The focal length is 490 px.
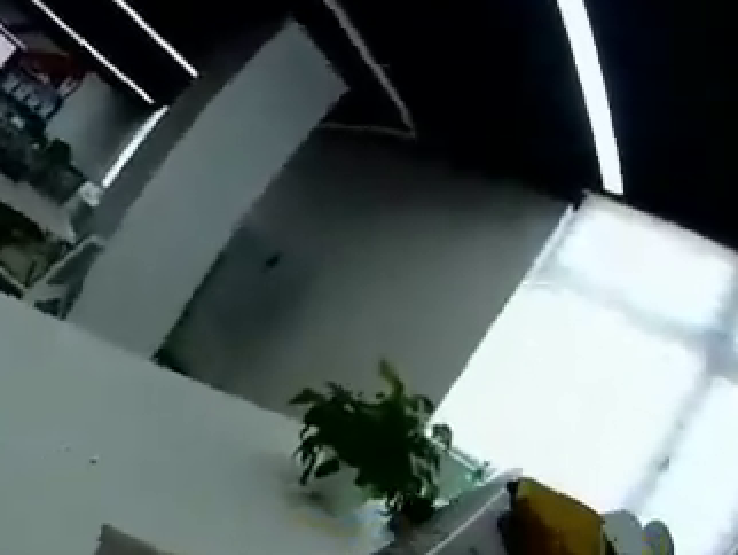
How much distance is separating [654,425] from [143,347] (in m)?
3.118

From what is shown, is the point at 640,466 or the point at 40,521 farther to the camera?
the point at 640,466

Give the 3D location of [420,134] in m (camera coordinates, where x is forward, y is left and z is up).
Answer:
(3.623, -0.374, 1.113)

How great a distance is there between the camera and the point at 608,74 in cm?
186.5

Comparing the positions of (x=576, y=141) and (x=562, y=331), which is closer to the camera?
(x=562, y=331)

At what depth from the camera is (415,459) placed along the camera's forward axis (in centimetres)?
100.1

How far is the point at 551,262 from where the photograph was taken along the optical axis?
2.732 meters

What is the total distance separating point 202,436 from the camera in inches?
39.36

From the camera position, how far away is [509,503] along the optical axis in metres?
0.122

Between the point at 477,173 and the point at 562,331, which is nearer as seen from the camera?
the point at 562,331

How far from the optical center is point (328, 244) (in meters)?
3.560

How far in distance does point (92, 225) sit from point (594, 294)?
316.8 centimetres

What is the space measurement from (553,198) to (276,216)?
2.197m

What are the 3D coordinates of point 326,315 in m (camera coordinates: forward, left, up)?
(3.247, 0.285, -0.250)

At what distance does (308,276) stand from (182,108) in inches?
59.51

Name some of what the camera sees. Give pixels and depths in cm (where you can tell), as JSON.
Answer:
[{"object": "bright window", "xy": [665, 381]}, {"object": "green potted plant", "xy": [374, 439], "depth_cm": 100.8}]

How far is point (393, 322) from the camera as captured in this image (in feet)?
9.834

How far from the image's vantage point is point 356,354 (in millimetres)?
3000
